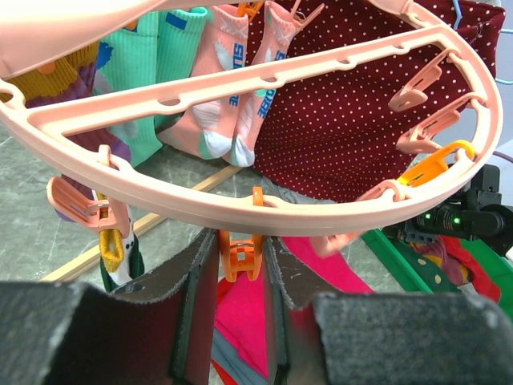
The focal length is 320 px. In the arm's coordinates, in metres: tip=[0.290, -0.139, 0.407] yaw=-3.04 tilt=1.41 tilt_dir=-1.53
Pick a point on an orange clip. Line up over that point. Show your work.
Orange clip: at (240, 255)
Going straight down, the gripper lands at: (242, 231)
Error right in the image ~ 0.000 m
Error up in the image ~ -0.011 m
Image right, in the arm's axes = (cos(yaw), sin(yaw)) = (cos(-3.04), sin(-3.04)) = (-0.995, -0.101)
Image up, in the arm's axes = (-sin(yaw), cos(yaw)) = (0.101, -0.995)
Move = error right * image right + error up * image up = 0.000 * (-0.995, -0.101) + (-0.011) * (0.101, -0.995) = (-0.001, 0.011) m
New position = tip + move = (0.290, -0.139) + (-0.001, 0.011) = (0.289, -0.128) m
Distance to move = sqrt((-0.001)**2 + 0.011**2) = 0.011 m
Lined up already (within 0.02 m)? 0.011 < 0.02, so yes
